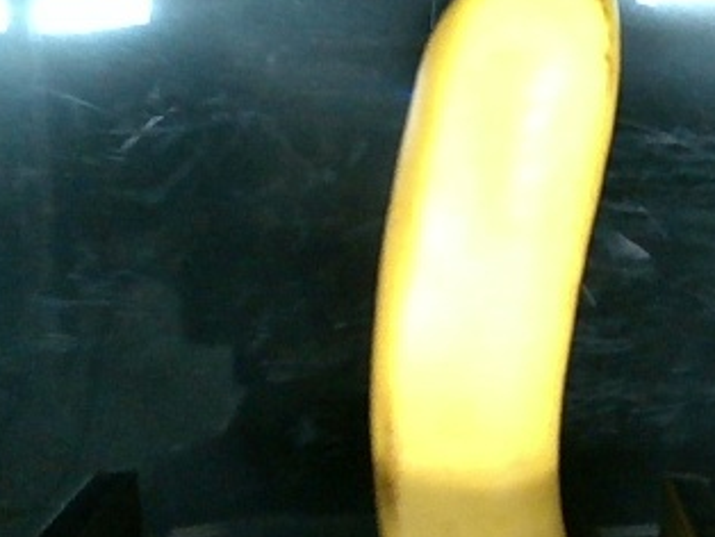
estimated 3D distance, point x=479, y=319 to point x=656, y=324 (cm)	5.6
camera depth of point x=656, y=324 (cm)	18.1
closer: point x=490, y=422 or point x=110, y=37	point x=490, y=422
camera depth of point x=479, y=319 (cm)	14.5
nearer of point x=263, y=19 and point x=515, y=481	point x=515, y=481
